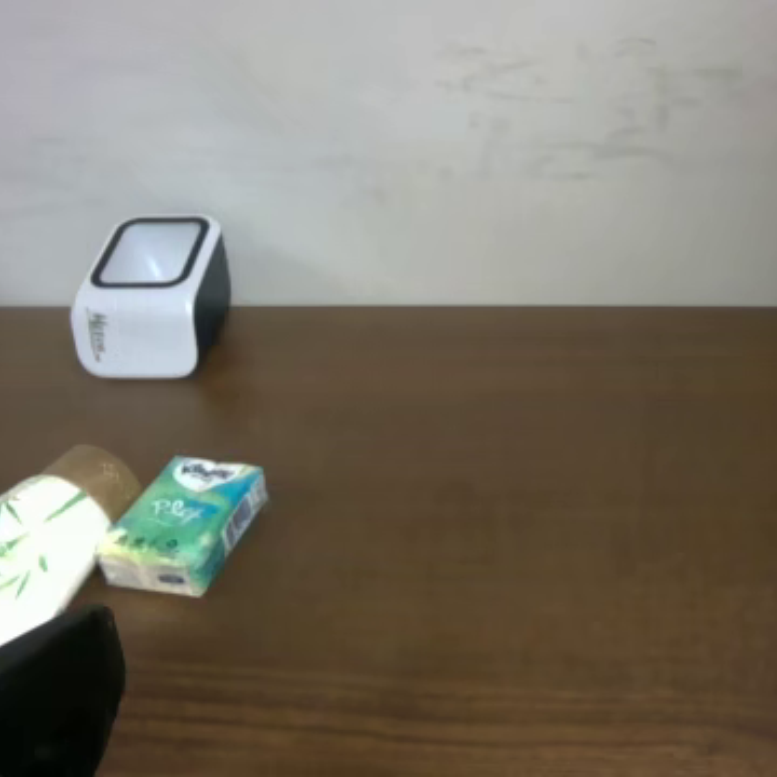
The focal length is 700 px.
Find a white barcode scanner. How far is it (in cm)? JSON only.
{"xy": [152, 303], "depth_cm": 49.4}
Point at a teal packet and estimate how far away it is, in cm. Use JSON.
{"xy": [171, 540], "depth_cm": 32.1}
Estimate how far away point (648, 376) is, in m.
0.510
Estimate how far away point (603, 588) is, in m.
0.331
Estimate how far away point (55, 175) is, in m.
0.589
